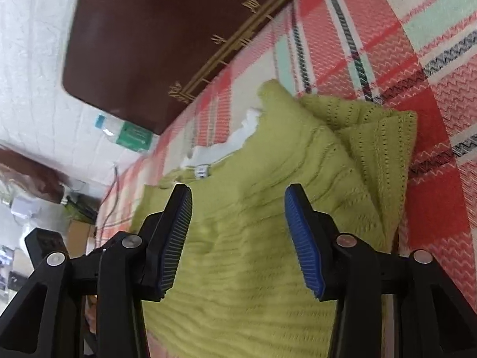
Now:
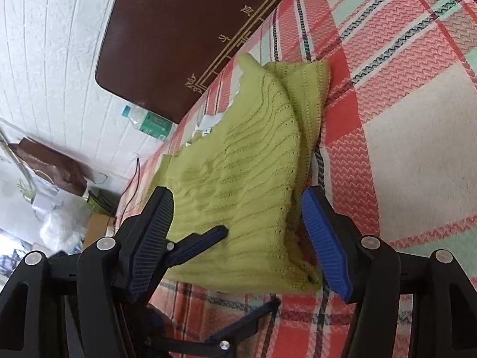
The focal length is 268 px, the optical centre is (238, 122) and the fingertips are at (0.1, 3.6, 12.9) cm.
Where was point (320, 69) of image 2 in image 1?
[408, 126]
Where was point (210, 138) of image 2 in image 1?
[210, 185]
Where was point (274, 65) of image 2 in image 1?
[316, 102]
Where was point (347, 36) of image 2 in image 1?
[437, 72]
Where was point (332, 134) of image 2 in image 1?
[419, 230]
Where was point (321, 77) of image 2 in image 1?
[408, 140]
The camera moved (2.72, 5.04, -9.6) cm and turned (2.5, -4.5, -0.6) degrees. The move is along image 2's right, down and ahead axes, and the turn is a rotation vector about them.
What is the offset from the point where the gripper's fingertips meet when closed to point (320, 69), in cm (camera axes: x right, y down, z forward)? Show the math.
Same point in image 1: (408, 126)
Lens distortion: too large to triangulate
Depth by eye ~ 20.1 cm
Right of the camera ~ 6.4 cm
Down from the camera ~ -4.2 cm
From the fingertips = (right, down, depth) - fingertips = (6.4, -4.2, 20.1) - (0.1, 3.6, 12.9) = (6.3, -7.8, 7.2) cm
Would the fingertips close on that exact spot? no
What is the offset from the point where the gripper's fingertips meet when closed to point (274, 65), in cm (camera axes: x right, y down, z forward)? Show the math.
Same point in image 1: (316, 102)
Lens distortion: small
With the camera's turn undone = (316, 102) rotated by (-2.5, 4.5, 0.6) degrees = (339, 114)
Shift in x = 339 - 274 = 65 px
Pixels from centre = 339 - 238 = 101 px
Depth = (focal length * move right - pixels from centre * move ahead) / shift = (268 * 2.72 - 101 * (-9.6)) / 65 = (728.96 - (-969.6)) / 65 = 1698.56 / 65 = 26.1 cm
Right of the camera ~ 3.6 cm
Down from the camera ~ -5.7 cm
From the fingertips = (right, down, depth) - fingertips = (3.6, -5.7, 26.1) - (0.1, 3.6, 12.9) = (3.5, -9.3, 13.2) cm
Would the fingertips close on that exact spot? no
